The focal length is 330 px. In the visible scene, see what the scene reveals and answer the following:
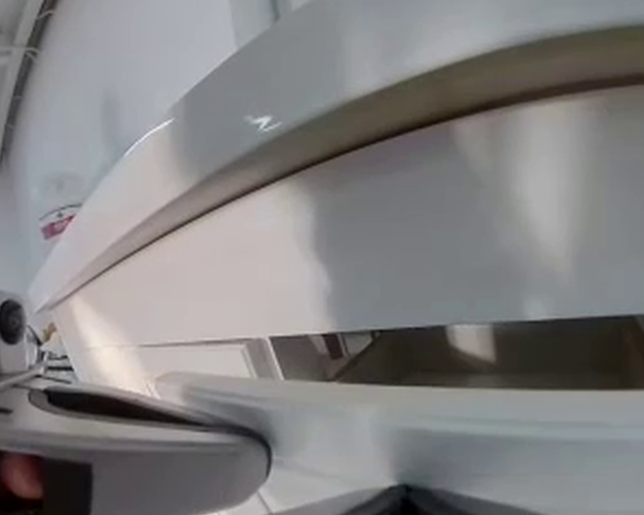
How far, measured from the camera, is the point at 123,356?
1.280 ft

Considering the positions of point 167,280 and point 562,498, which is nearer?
point 562,498

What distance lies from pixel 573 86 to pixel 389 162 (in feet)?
0.245

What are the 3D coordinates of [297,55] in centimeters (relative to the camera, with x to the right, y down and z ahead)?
(-1.1, -7.0, 11.5)

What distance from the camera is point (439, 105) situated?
0.366 ft

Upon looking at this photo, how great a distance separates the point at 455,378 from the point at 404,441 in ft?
0.767

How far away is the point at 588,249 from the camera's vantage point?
0.094 meters

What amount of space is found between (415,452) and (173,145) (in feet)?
0.561

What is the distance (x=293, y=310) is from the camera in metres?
0.191

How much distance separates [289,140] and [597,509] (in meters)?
0.169

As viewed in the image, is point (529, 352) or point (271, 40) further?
point (529, 352)

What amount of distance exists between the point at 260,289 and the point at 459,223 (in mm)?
123

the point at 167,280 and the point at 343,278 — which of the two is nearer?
the point at 343,278

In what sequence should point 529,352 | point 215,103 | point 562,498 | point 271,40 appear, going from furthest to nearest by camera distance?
point 529,352 > point 215,103 > point 271,40 > point 562,498

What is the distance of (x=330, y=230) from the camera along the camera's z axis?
16.2cm

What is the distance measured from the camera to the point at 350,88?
0.106 m

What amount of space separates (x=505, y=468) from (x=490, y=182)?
10.0cm

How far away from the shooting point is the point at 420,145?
126 millimetres

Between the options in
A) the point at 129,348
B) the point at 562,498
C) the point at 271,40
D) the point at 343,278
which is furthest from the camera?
the point at 129,348

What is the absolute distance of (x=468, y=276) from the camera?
0.125 metres

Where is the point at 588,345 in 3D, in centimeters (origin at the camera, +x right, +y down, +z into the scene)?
(22.3, 6.8, 21.1)

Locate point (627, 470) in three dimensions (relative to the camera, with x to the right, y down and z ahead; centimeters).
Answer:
(7.8, 5.5, 5.0)

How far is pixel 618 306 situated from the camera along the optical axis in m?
0.088
